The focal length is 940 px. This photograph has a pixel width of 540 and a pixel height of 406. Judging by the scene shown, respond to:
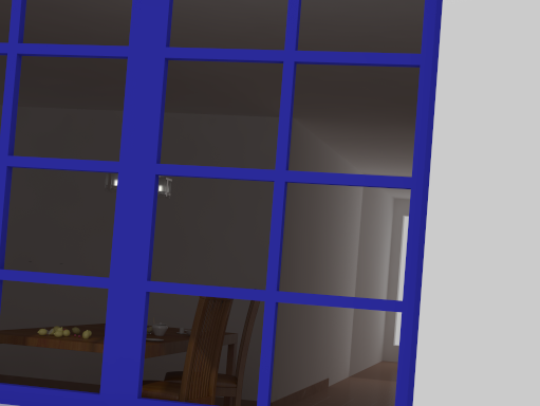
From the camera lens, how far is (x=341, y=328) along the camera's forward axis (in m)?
10.7

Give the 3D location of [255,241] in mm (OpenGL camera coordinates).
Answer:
(-123, -328, -7949)

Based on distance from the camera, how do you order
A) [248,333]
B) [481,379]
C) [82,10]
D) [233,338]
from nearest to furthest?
[481,379]
[82,10]
[248,333]
[233,338]

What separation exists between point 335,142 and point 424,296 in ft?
22.2

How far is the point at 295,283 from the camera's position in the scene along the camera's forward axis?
8.36 meters

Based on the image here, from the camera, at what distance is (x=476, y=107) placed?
242 centimetres

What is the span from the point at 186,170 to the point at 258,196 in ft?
17.3

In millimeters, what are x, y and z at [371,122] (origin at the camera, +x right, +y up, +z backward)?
(849, 673, -7839)

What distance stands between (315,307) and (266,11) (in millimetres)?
4831

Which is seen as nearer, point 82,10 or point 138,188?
point 138,188

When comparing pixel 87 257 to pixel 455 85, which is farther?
pixel 87 257

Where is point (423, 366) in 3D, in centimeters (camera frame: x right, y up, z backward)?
(40, -42, -239)

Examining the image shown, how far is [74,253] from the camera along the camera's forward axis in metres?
8.36

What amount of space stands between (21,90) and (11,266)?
1.67 m

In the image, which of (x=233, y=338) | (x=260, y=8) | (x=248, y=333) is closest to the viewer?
(x=260, y=8)

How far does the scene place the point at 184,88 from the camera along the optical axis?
7105 millimetres

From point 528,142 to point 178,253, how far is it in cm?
595

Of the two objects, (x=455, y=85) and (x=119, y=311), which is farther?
(x=119, y=311)

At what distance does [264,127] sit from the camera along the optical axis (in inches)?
316

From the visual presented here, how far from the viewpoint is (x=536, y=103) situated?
238 cm

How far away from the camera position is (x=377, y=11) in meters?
4.69

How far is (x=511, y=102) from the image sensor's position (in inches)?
94.4

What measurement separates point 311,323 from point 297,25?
262 inches
